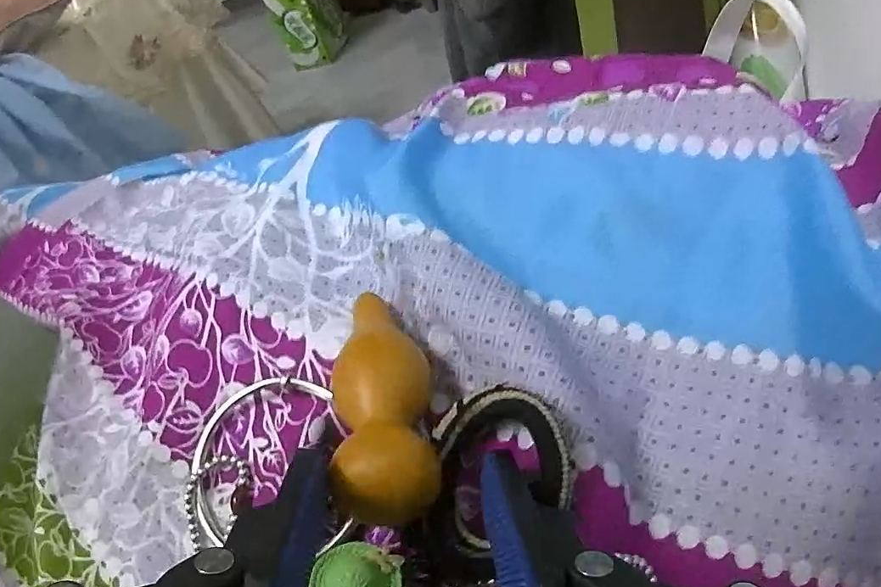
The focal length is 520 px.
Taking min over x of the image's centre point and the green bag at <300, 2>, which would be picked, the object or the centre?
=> the object
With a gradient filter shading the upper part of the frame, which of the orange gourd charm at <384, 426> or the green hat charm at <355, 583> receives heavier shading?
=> the orange gourd charm
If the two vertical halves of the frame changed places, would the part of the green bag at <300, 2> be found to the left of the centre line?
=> no
